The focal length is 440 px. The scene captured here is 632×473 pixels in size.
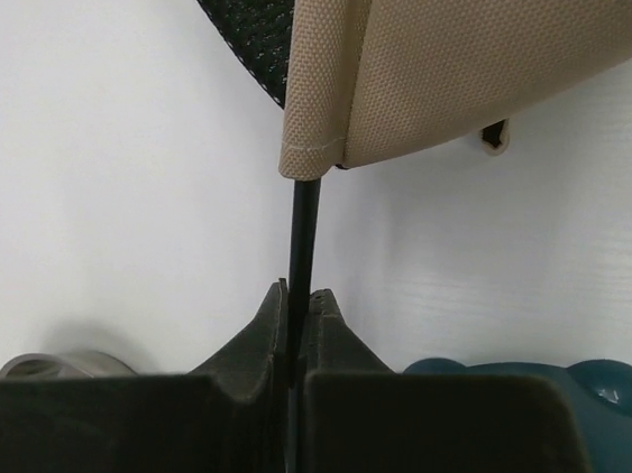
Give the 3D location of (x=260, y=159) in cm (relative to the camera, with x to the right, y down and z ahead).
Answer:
(-2.6, -3.6, 20.8)

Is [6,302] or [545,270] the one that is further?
[6,302]

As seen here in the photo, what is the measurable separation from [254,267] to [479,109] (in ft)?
0.508

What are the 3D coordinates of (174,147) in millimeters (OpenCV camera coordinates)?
(-71, -45, 222)

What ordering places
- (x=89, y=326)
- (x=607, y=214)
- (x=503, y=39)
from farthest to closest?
(x=89, y=326) → (x=607, y=214) → (x=503, y=39)

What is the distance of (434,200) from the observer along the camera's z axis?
0.186 metres

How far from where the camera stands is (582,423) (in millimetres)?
160

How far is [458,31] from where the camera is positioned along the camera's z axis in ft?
0.271

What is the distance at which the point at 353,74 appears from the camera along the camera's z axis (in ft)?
0.303

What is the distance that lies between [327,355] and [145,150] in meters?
0.181

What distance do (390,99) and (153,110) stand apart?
163 mm

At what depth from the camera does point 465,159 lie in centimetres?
17.8

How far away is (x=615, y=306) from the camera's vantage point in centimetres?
17.3

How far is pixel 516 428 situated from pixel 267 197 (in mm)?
189

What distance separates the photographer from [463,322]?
197 mm

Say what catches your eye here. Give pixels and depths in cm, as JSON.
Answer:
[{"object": "thin black flexible pole", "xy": [302, 233], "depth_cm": 10.9}]

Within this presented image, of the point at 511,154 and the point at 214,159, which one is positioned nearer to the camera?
the point at 511,154

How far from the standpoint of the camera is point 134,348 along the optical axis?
27.2 cm
